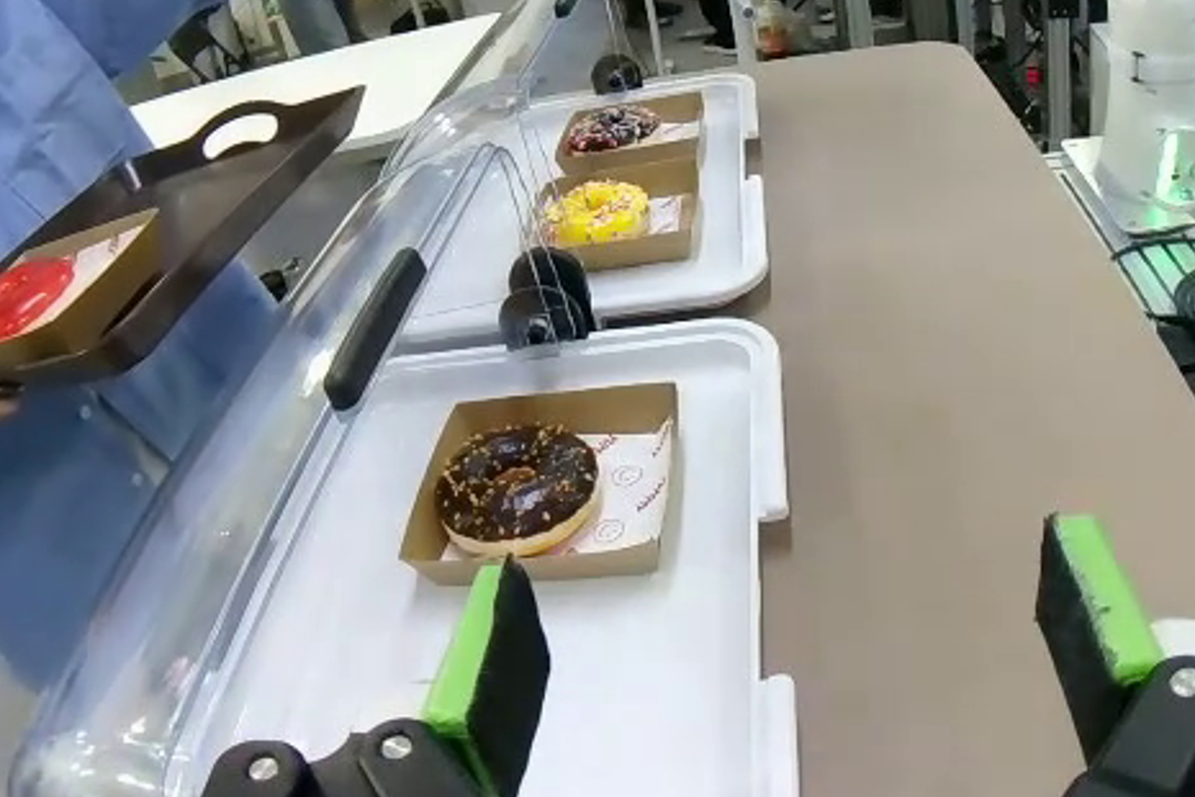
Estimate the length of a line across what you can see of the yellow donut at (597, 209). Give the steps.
Actual span ≈ 8.7 cm
Opposite edges: (545, 219), (649, 204)
Apparent span = √((649 - 545)² + (219 - 204)²) = 105 px
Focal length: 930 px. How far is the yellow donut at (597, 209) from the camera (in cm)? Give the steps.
Depth = focal length · actual span / apparent span = 930 · 8.7 / 105 = 77.1 cm
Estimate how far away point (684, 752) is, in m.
0.368
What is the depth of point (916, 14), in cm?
252.6
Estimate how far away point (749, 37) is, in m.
2.459
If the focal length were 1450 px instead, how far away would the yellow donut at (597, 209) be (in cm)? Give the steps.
Depth = focal length · actual span / apparent span = 1450 · 8.7 / 105 = 120.1 cm
